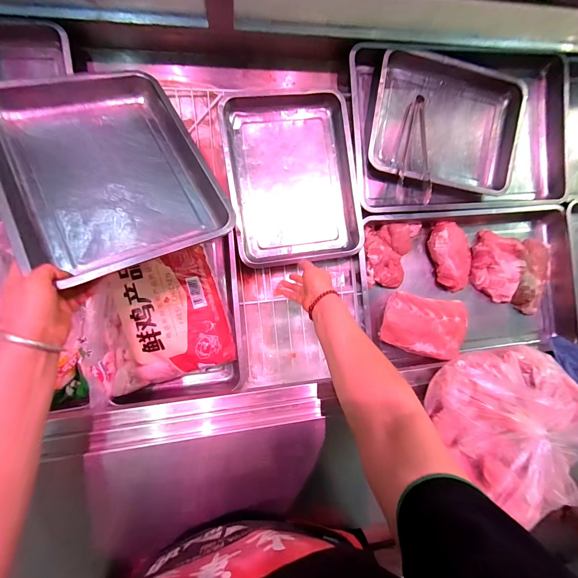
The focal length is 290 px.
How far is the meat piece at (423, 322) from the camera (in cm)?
74.2
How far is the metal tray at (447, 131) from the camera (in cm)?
73.4
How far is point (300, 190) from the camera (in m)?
0.657
